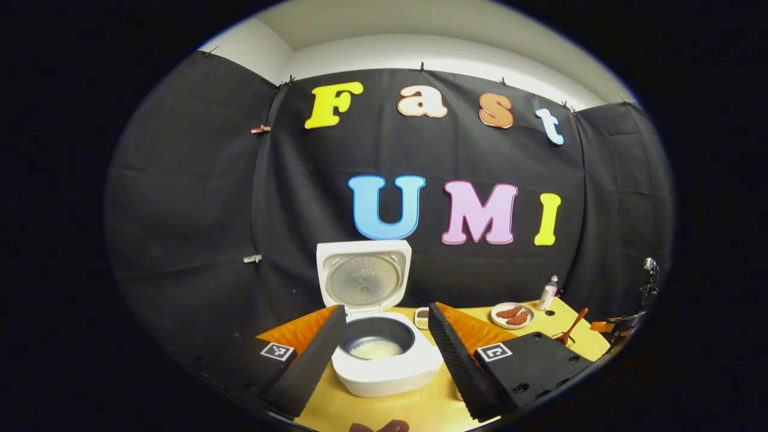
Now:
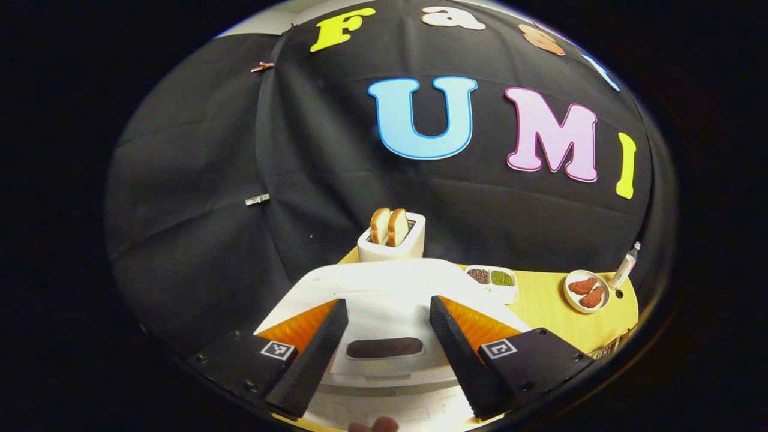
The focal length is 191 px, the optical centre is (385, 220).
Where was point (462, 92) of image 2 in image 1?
[414, 190]
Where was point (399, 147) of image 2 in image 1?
[367, 231]
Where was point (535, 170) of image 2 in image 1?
[461, 242]
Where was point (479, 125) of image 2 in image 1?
[424, 212]
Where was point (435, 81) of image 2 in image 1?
[396, 180]
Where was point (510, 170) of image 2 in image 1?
[443, 244]
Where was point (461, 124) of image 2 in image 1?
[411, 216]
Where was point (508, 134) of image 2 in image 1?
[444, 218]
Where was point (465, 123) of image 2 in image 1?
[414, 215]
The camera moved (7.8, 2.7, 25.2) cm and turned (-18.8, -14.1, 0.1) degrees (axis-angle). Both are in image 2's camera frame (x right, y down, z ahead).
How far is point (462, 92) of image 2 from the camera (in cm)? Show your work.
Match in image 1: (414, 190)
Lens distortion: too large to triangulate
Depth by eye ~ 38.4 cm
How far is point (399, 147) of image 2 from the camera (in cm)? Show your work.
Match in image 1: (367, 231)
Lens distortion: too large to triangulate
Depth by eye ~ 51.8 cm
